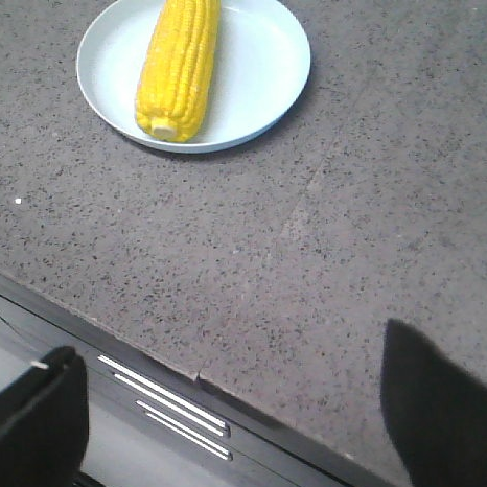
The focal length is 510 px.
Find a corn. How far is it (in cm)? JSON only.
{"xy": [171, 96], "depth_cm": 35.6}
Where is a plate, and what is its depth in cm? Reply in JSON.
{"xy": [262, 58], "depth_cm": 43.2}
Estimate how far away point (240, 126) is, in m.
0.397
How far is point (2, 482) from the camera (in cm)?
7.8
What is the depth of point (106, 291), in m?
0.336
